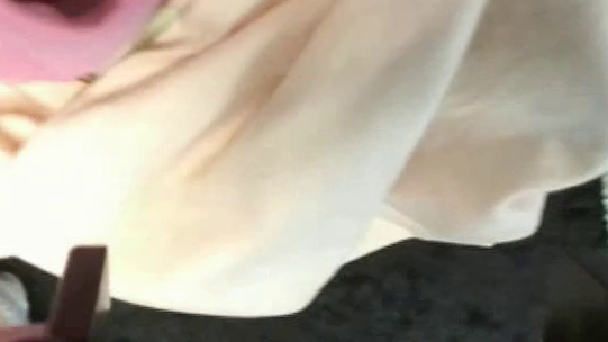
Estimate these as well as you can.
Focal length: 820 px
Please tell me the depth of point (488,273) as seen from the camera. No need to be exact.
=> About 14 inches.
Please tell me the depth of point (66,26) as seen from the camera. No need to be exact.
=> About 6 inches.
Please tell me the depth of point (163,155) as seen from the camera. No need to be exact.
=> About 9 inches.
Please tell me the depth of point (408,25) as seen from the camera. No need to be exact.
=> About 8 inches.
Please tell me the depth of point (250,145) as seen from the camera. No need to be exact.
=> About 9 inches.
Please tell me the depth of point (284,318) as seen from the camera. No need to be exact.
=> About 14 inches.
